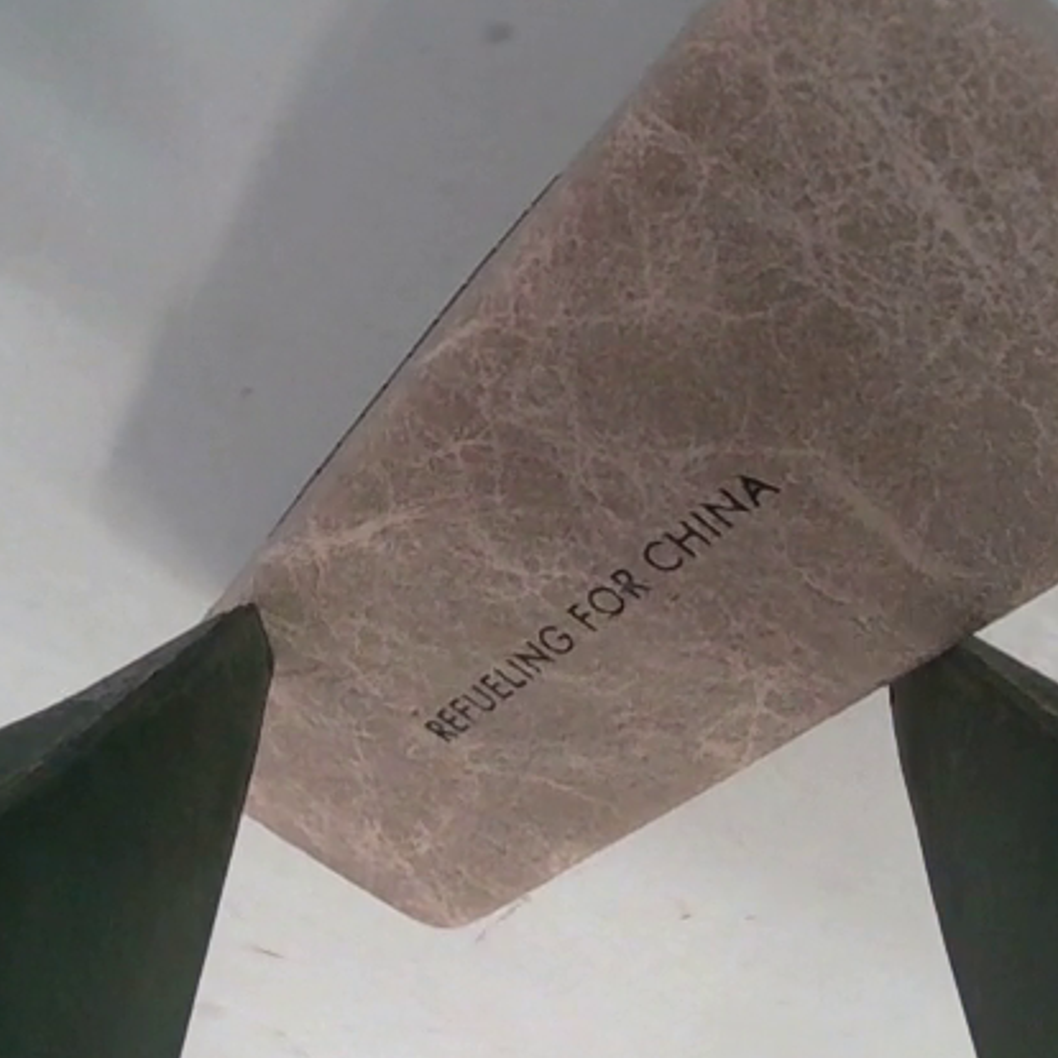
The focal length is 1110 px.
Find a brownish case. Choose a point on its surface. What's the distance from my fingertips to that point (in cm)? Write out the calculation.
Where the fingertips would meet: pixel (575, 634), depth ~ 14.9 cm
Brownish case: pixel (826, 407), depth ~ 11.0 cm
Ahead = object depth - fingertip depth = 11.0 - 14.9 = -3.9 cm
Right of the fingertips ~ 2.5 cm
Down from the fingertips ~ -2.7 cm
Total distance = sqrt(ahead**2 + right**2 + down**2) = sqrt((-3.9)**2 + 2.5**2 + (-2.7)**2) = 5.4 cm
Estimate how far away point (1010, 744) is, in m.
0.107
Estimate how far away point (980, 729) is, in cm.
11.6
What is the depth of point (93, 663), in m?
0.223
